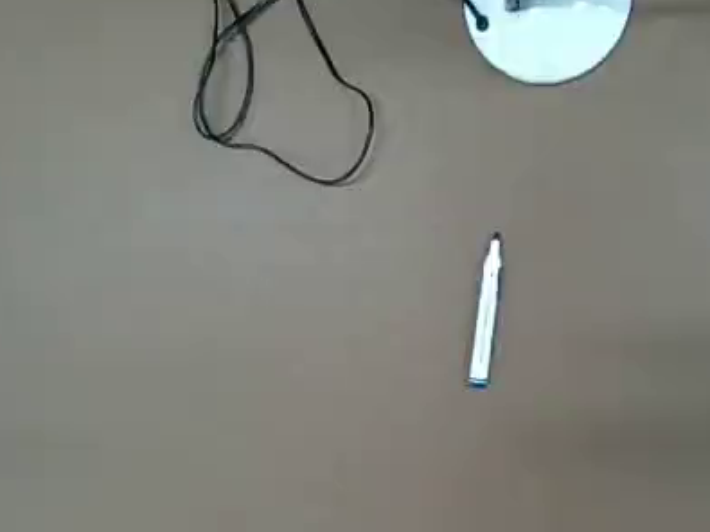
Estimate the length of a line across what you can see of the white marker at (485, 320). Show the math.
Real size ≈ 13.7 cm
Opposite edges: (477, 387), (496, 234)
Apparent size = √((496 − 477)² + (387 − 234)²) = 154 px
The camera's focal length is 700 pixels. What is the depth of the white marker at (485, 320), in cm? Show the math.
Depth = focal length × real size / apparent size = 700 × 13.7 / 154 = 62.3 cm
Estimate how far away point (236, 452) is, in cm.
65.8
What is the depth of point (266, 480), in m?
0.658
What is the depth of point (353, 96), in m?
0.615
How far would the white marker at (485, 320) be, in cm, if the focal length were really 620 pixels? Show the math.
Depth = focal length × real size / apparent size = 620 × 13.7 / 154 = 55.2 cm
